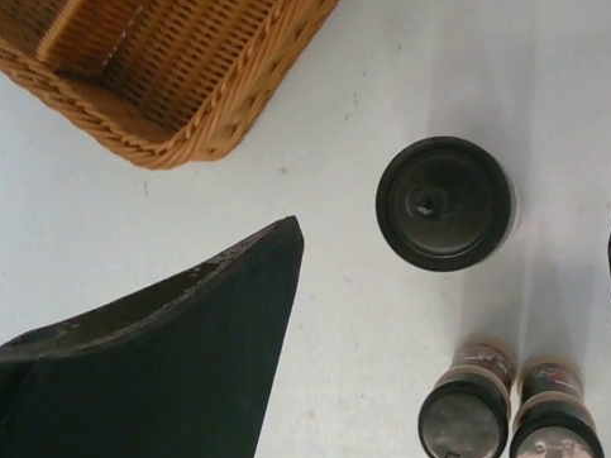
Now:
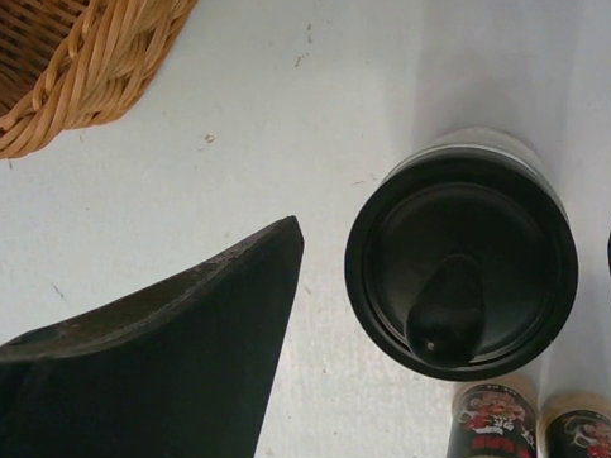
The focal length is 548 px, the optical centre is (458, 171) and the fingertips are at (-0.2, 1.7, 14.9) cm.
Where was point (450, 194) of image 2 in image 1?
[440, 157]
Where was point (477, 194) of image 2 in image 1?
[456, 156]
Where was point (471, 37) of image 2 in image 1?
[463, 100]
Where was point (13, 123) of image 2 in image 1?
[172, 145]
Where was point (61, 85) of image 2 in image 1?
[204, 122]
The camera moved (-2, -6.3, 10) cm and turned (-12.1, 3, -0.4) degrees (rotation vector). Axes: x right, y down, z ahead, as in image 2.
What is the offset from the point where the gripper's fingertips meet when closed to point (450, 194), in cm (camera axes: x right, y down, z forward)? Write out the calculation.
Match in image 1: (440, 157)
Lens distortion: small
Corrected for the turn = (440, 157) rotated by (12.1, -3, 0.4) degrees = (411, 38)
Shift in y = 38 − 194 = -156 px
Pixels from centre = 38 − 171 = -133 px
Depth = (focal length × move down − pixels from centre × move ahead) / shift = (548 × (-6.3) − (-133) × 10) / (-156) = (-3452.4 − (-1330)) / (-156) = -2122.4 / (-156) = 13.6 cm
Right of the camera = (x − centre x) × depth / focal length = (450 − 458) × 13.6 / 548 = -0.2 cm
Down from the camera = (y − centre y) × depth / focal length = (194 − 171) × 13.6 / 548 = 0.6 cm
From the fingertips = (right, down, depth) − fingertips = (-0.2, 0.6, 13.6) − (-0.2, 1.7, 14.9) = (0.0, -1.1, -1.3) cm
Between the fingers? maybe
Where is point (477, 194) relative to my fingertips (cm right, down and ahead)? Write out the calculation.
Match in image 1: (456, 156)
Lens distortion: small
Corrected for the turn = (456, 156) rotated by (12.1, -3, 0.4) degrees = (427, 37)
Shift in y = 37 − 194 = -157 px
Pixels from centre = 37 − 171 = -134 px
Depth = (focal length × move down − pixels from centre × move ahead) / shift = (548 × (-6.3) − (-134) × 10) / (-157) = (-3452.4 − (-1340)) / (-157) = -2112.4 / (-157) = 13.5 cm
Right of the camera = (x − centre x) × depth / focal length = (477 − 458) × 13.5 / 548 = 0.5 cm
Down from the camera = (y − centre y) × depth / focal length = (194 − 171) × 13.5 / 548 = 0.6 cm
From the fingertips = (right, down, depth) − fingertips = (0.5, 0.6, 13.5) − (-0.2, 1.7, 14.9) = (0.7, -1.1, -1.4) cm
Between the fingers? no
